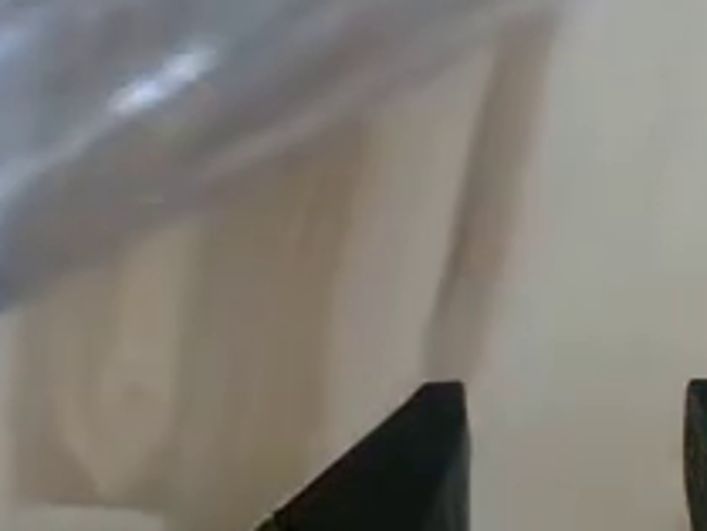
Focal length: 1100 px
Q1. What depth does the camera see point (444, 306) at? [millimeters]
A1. 219

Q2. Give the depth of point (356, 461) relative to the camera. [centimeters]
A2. 9

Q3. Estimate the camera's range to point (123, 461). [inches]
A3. 8

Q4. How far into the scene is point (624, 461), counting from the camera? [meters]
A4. 0.24

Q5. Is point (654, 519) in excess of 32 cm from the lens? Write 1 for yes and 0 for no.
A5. 0

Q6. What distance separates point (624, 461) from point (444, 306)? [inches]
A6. 2

